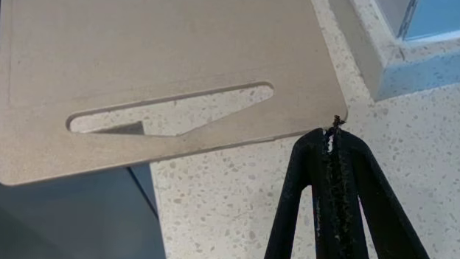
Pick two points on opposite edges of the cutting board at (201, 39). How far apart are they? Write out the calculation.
Actual size ≈ 25.7 cm
Edge pixels: (0, 39), (323, 39)
Size in pixels = 323 - 0 = 323 px
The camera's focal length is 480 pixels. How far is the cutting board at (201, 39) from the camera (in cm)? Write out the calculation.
Distance from the camera = focal length × actual size / size in pixels = 480 × 25.7 / 323 = 38.2 cm
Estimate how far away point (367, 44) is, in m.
0.342
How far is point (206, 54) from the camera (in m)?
0.373
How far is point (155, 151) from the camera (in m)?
0.336
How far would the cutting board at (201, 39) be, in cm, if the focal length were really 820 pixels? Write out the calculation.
Distance from the camera = focal length × actual size / size in pixels = 820 × 25.7 / 323 = 65.2 cm
